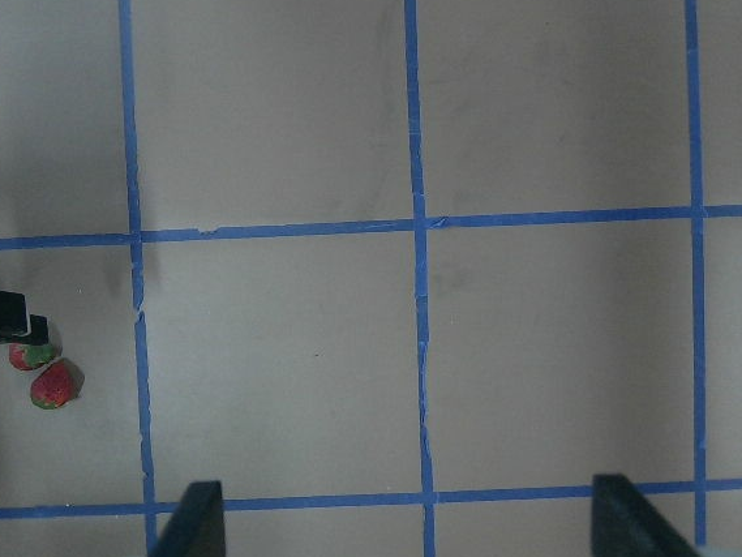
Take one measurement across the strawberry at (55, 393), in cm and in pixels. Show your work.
Actual size ≈ 3.0 cm
Edge pixels: (43, 373), (62, 405)
Size in pixels = √((62 − 43)² + (405 − 373)²) = 37 px
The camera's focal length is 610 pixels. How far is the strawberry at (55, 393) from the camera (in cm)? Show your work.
Depth = focal length × actual size ÷ size in pixels = 610 × 3.0 ÷ 37 = 49.5 cm
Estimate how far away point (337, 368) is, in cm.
52.5
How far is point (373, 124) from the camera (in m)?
0.514
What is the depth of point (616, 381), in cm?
52.4
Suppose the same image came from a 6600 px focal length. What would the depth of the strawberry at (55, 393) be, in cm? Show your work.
Depth = focal length × actual size ÷ size in pixels = 6600 × 3.0 ÷ 37 = 535.1 cm
